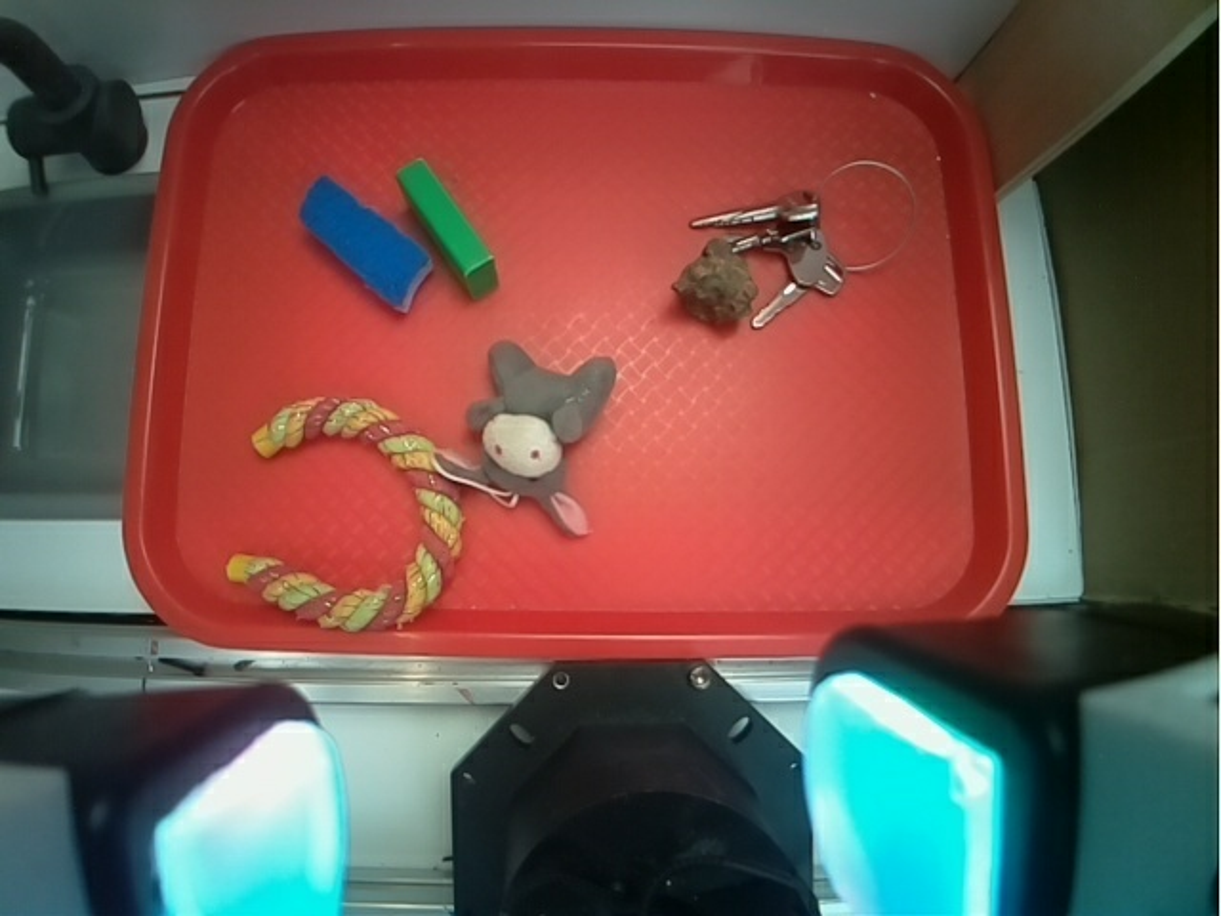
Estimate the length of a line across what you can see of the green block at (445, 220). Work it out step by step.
True size ≈ 6.8 cm
Edges: (407, 164), (492, 291)
Apparent size = √((492 − 407)² + (291 − 164)²) = 153 px
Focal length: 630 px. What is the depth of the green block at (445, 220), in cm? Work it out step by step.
Depth = focal length × true size / apparent size = 630 × 6.8 / 153 = 28.0 cm
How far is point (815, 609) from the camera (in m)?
0.291
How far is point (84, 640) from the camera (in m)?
0.296
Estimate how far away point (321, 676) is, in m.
0.287
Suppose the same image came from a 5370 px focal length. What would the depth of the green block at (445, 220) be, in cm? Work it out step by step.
Depth = focal length × true size / apparent size = 5370 × 6.8 / 153 = 238.7 cm
